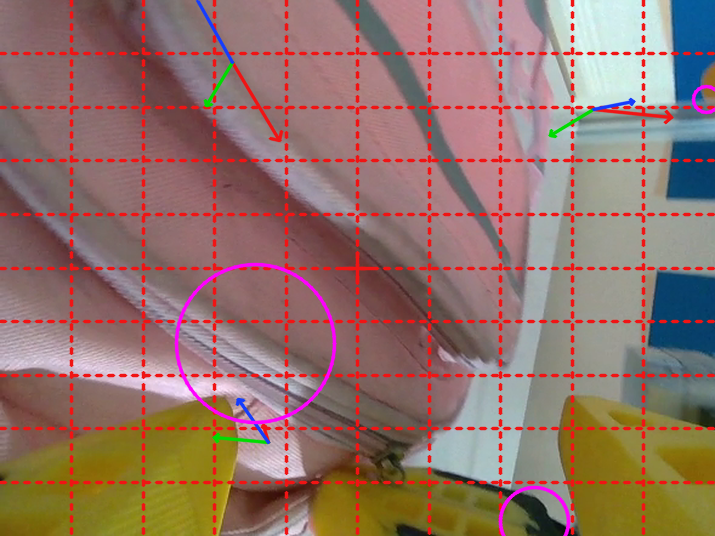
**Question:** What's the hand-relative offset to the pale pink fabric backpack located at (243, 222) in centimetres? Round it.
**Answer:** 4 centimetres to the left, 2 centimetres up, 4 centimetres forward

